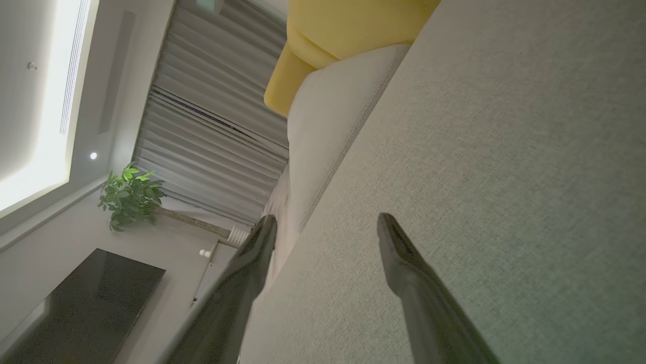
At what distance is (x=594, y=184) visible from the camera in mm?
112

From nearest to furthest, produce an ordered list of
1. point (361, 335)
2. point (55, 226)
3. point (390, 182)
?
point (361, 335), point (390, 182), point (55, 226)

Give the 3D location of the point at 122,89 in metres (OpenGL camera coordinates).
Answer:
(-2.564, 1.443, -3.084)

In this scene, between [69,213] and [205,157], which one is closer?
[69,213]

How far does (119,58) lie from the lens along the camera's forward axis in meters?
2.81

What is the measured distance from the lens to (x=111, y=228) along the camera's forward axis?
2.88m

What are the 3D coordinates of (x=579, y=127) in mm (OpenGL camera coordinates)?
(136, 40, -125)

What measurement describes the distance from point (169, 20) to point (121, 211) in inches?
93.75

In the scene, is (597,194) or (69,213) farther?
(69,213)

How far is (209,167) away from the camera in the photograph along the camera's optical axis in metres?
3.79

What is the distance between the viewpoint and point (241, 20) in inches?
119.80

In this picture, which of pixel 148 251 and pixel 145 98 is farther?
pixel 145 98

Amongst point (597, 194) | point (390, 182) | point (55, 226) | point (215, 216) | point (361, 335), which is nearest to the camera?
point (597, 194)

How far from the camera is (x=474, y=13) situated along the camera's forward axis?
0.25 m

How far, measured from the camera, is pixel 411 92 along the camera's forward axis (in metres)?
0.30

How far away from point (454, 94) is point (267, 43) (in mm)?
3644

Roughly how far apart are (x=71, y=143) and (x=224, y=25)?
2.21 metres

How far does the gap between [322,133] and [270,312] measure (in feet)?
1.61

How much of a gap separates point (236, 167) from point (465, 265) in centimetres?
398.1

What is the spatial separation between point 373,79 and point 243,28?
334.0 centimetres

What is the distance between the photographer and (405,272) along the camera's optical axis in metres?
0.07

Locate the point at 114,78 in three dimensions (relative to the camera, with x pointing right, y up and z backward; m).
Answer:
(-2.503, 1.485, -2.887)

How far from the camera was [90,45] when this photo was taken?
2.28m
